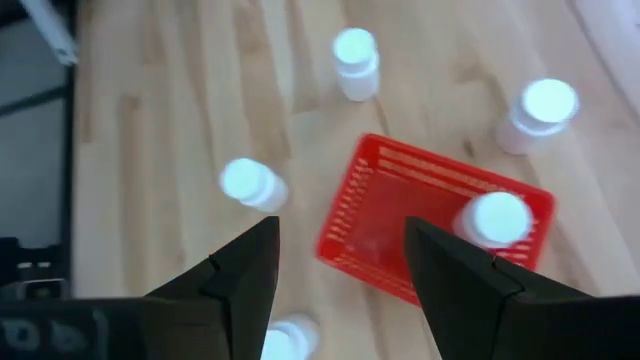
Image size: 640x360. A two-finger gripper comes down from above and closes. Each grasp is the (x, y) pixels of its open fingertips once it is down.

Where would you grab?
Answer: [[501, 97], [565, 142]]

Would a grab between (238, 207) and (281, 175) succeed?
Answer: Yes

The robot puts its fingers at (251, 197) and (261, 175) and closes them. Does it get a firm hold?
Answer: No

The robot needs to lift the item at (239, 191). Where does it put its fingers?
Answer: [[240, 214], [272, 159]]

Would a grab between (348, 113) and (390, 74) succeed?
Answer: No

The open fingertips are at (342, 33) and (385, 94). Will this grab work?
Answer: Yes

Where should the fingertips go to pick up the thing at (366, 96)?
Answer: [[326, 73], [388, 60]]

